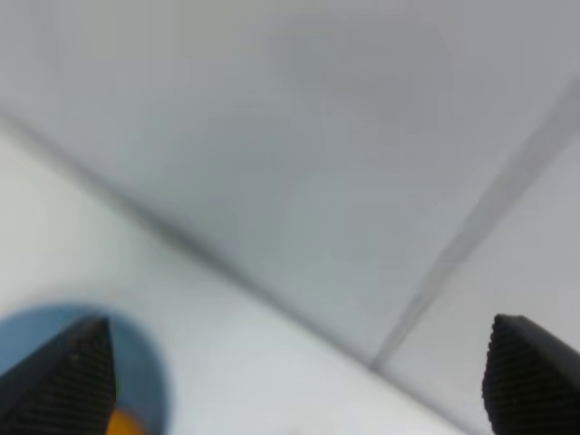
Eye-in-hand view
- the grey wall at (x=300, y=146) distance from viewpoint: 353 millimetres
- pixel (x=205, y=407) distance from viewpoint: 482 millimetres
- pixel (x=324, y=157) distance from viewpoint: 348 millimetres
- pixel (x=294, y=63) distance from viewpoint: 307 millimetres
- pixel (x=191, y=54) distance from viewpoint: 350 millimetres
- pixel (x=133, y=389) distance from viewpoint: 471 millimetres
